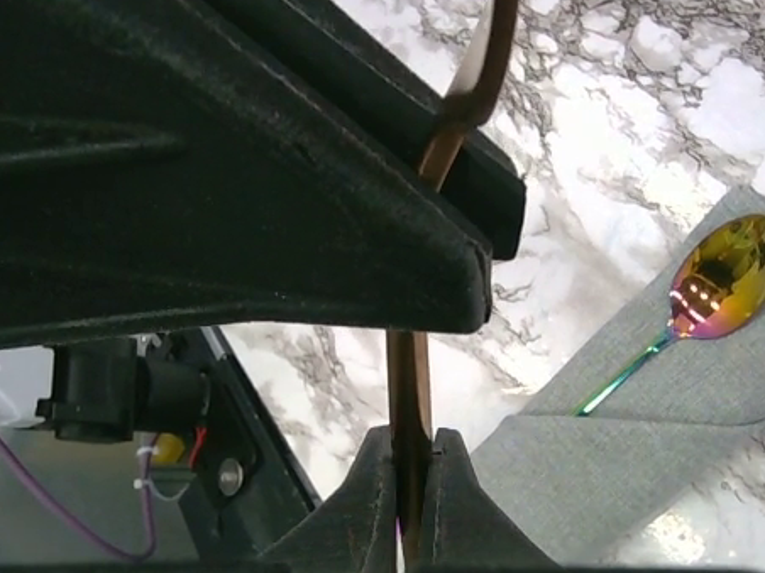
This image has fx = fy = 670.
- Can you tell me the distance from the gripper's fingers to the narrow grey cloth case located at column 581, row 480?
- 8.1 in.
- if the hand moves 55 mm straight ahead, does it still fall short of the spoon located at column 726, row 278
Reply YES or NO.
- YES.
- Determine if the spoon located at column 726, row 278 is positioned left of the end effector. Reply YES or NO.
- NO.
